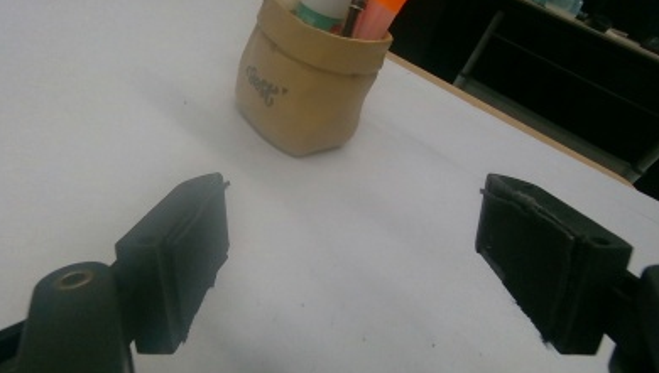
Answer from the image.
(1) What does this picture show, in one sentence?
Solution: A robot gripper's two dark jaws are spread over a white tabletop, with a tan pouch-like container holding several items near the far edge.
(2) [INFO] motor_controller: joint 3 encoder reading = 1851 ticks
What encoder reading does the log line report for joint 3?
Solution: 1851 ticks
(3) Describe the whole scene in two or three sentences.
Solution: Two black gripper jaws reach in from the left and right over a white surface marked with a few small dark specks. Beyond them stands a tan container with a folded rim and dark writing, holding items that include something bright orange. Past the table's wood-coloured edge, the background is dark with some shelf-like or frame-like structures.
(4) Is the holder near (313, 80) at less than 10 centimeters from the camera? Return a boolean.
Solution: False
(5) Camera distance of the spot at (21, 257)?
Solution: 12.6 centimeters
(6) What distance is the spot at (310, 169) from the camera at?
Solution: 22.0 centimeters
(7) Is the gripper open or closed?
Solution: Open
